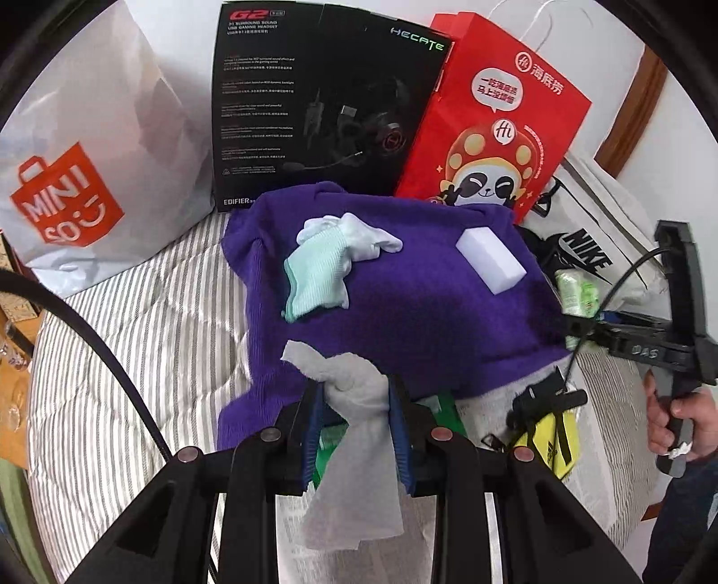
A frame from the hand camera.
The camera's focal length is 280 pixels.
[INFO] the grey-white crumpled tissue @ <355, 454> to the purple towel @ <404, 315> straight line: 15.7 centimeters
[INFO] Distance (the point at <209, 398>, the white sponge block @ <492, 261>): 30.6 centimeters
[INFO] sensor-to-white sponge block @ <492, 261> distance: 28.1 centimeters
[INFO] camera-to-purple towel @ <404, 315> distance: 24.5 centimeters
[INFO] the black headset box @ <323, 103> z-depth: 20.0 centimeters
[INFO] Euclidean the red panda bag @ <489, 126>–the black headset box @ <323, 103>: 18.6 centimeters
